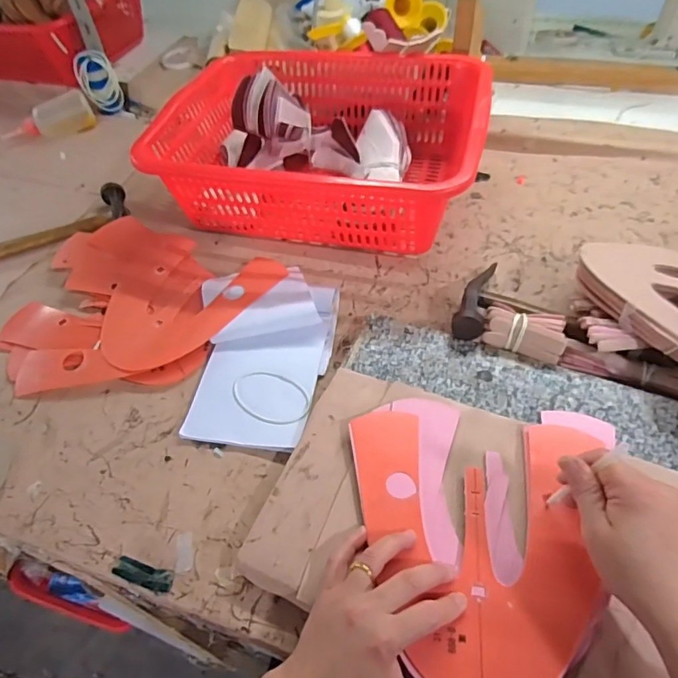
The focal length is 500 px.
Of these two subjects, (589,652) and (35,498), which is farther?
(35,498)

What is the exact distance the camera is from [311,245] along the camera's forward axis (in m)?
0.682

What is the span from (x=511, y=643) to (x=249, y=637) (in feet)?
0.653

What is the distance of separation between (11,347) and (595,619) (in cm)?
63.9

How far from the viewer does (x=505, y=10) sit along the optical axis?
2.803 ft

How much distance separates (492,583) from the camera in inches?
15.02

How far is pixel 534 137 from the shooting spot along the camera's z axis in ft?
2.547

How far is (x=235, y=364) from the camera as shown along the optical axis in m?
0.549

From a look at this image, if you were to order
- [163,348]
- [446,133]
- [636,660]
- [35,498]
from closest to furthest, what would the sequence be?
1. [636,660]
2. [35,498]
3. [163,348]
4. [446,133]

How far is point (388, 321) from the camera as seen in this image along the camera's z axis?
568mm

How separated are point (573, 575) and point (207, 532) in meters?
0.305

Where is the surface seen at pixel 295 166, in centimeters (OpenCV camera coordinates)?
(-6.8, -26.9, 77.4)

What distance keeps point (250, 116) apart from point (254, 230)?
15.0cm

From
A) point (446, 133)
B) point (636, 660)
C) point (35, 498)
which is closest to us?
point (636, 660)

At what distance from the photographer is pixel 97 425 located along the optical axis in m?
0.516

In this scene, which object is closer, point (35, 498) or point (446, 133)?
point (35, 498)

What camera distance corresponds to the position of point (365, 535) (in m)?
0.409

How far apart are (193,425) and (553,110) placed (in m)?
0.741

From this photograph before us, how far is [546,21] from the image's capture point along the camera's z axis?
40.24 inches

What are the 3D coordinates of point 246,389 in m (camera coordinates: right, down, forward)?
(-0.099, 0.054, 0.530)

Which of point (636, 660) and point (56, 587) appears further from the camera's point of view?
point (56, 587)

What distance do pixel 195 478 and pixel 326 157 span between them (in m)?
0.490

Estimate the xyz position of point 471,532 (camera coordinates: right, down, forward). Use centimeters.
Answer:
(10.9, 15.8, 40.8)
